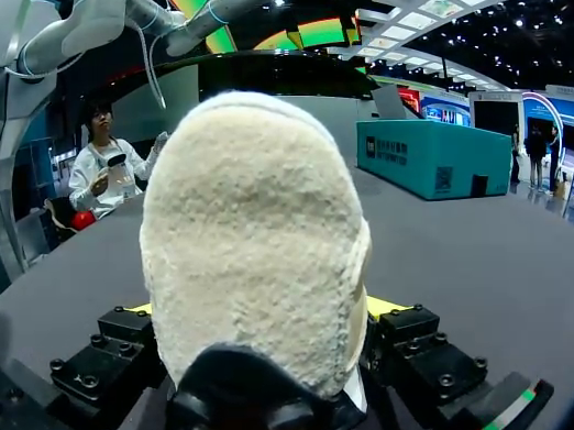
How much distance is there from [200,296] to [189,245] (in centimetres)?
1.1

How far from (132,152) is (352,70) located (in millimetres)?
2410

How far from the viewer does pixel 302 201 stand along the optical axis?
0.05 m

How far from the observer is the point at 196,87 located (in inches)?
86.37

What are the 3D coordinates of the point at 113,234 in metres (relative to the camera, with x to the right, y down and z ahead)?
(-0.257, 0.030, 0.277)

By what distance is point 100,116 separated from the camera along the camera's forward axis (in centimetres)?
90.0

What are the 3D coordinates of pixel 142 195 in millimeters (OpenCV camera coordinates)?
(-355, -49, 495)

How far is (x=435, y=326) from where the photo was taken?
0.07 metres

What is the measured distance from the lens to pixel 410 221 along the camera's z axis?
28.6cm

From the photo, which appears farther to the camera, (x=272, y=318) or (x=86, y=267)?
(x=86, y=267)

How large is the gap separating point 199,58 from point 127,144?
1.61 m

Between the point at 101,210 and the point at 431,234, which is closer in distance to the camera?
the point at 431,234

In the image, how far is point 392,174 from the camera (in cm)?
47.8

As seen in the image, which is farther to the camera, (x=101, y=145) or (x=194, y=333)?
(x=101, y=145)

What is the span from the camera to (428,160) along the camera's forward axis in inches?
13.52

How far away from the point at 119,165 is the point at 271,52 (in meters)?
2.03

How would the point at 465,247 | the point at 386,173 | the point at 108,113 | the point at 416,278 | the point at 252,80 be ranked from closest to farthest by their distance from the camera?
1. the point at 416,278
2. the point at 465,247
3. the point at 386,173
4. the point at 108,113
5. the point at 252,80

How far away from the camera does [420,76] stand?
428.1cm

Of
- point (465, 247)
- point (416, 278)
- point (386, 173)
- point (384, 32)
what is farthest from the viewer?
point (384, 32)

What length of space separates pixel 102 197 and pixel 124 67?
7.776 ft

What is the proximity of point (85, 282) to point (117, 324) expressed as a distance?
0.18 meters

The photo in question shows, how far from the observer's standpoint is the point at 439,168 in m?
0.34

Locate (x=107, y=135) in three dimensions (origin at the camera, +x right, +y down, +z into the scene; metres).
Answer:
(-1.040, -0.468, 1.006)
